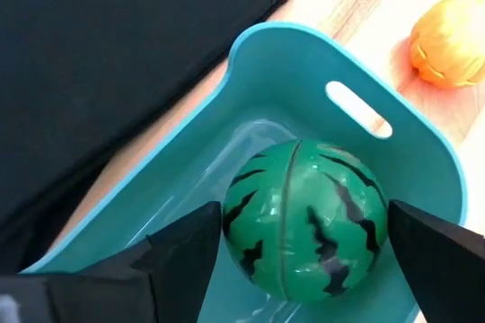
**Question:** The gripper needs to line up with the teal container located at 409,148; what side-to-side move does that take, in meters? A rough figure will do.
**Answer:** 0.05 m to the right

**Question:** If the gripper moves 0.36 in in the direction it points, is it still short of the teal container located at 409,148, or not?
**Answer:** yep

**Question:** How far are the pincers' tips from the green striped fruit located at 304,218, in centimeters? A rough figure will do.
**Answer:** about 2 cm

